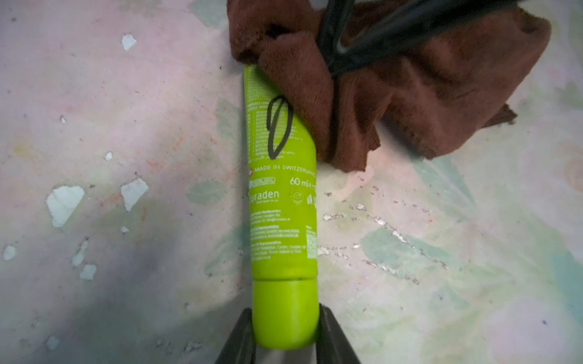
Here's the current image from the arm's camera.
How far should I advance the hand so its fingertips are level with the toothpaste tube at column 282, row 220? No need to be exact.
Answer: 1 centimeter.
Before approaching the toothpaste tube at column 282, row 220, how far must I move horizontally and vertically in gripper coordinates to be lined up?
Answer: Move 0.1 cm to the left and 3.9 cm up.
